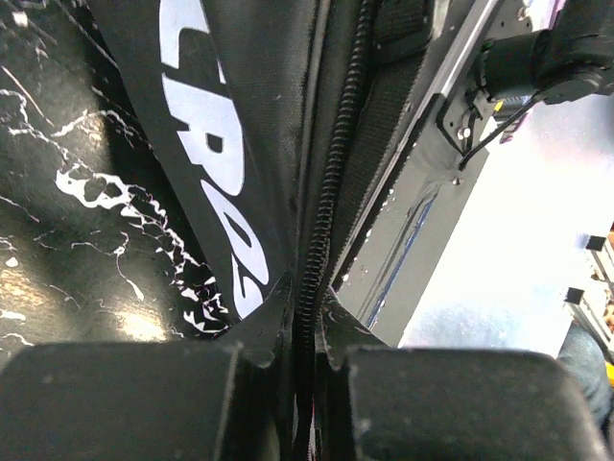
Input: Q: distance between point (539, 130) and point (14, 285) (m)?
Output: 0.618
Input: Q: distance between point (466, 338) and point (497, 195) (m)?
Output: 0.198
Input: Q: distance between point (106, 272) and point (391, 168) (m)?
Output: 0.282
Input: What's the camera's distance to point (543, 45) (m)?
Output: 0.361
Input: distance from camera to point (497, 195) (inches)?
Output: 19.5
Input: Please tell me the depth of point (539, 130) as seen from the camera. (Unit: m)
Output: 0.529
